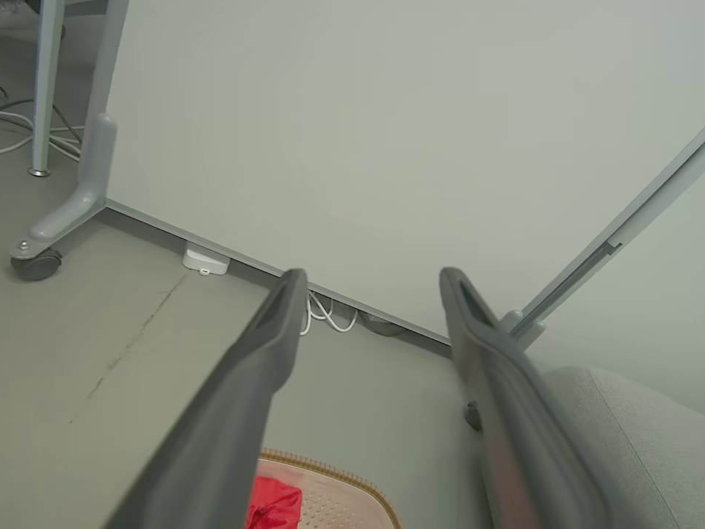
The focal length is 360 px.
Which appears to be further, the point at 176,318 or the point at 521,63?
the point at 176,318

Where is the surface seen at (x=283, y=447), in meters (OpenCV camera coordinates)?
(-0.113, 0.303, 0.610)

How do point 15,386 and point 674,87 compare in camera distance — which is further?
point 674,87

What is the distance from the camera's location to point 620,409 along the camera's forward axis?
518mm

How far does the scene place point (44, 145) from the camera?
0.793 meters

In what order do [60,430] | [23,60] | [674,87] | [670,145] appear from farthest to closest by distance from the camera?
[23,60]
[670,145]
[674,87]
[60,430]

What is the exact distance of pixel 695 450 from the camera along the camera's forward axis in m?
0.480

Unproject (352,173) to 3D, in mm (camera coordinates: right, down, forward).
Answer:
(2, -175, 686)

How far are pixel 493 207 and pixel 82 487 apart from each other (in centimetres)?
77.9

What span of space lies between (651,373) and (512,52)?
1.004 meters

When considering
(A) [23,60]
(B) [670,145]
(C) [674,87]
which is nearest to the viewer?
(C) [674,87]

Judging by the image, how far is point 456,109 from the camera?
23.89 inches

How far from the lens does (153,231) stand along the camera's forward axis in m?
0.845

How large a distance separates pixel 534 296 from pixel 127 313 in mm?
858

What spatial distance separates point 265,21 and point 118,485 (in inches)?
26.95

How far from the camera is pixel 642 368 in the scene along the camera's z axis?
3.150 ft

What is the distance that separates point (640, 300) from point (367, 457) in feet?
2.467

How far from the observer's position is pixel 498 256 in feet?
2.546

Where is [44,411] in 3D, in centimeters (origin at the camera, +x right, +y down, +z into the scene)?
(-41.3, 19.8, 50.4)

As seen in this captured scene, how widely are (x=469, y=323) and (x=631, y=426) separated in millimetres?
615

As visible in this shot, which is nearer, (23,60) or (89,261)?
(89,261)

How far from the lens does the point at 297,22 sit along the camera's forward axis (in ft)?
1.804

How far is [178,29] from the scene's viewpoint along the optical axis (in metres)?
0.566
